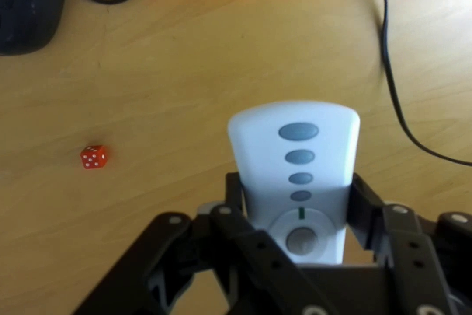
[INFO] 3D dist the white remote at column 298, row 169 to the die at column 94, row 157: 19.1 centimetres.
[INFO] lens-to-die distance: 26.8 centimetres.
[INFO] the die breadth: 2.1 centimetres.
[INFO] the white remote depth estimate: 14.3 centimetres.
